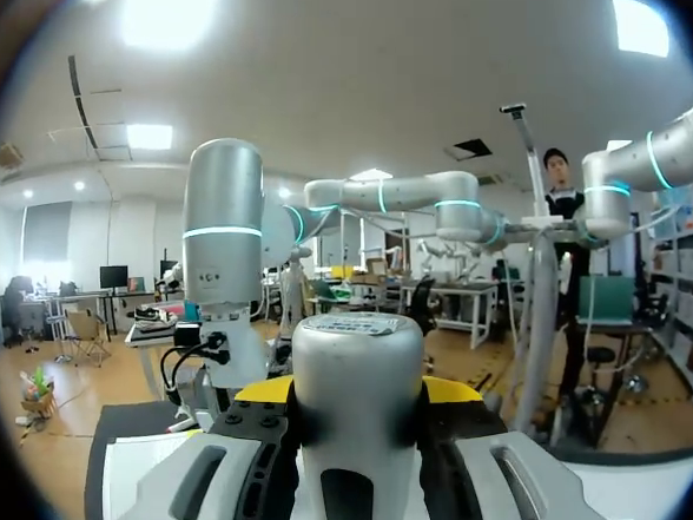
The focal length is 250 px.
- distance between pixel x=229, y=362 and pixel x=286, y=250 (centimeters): 20.5
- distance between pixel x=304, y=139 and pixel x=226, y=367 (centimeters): 314.6
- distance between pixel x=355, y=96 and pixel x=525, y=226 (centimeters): 202.6
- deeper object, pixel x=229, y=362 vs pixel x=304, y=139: pixel x=304, y=139
